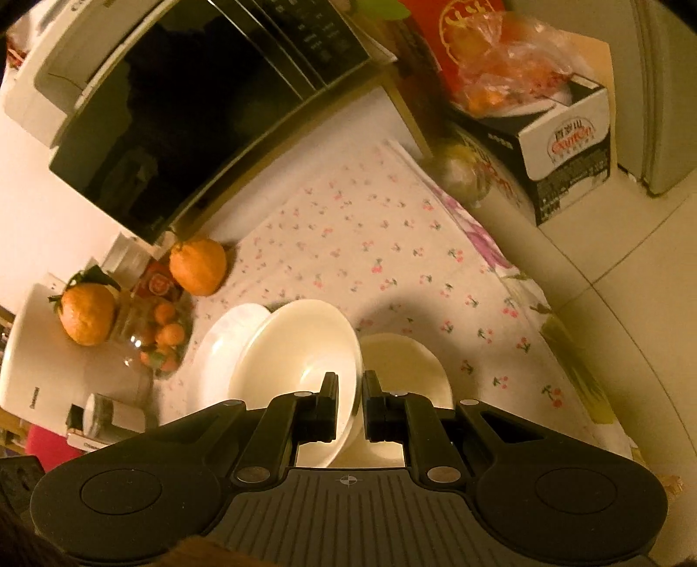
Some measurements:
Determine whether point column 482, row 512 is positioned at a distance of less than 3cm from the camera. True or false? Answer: False.
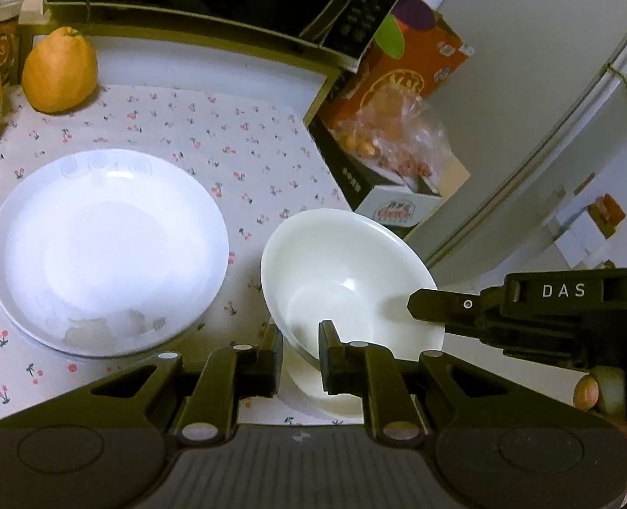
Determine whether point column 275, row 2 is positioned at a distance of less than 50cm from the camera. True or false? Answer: True.
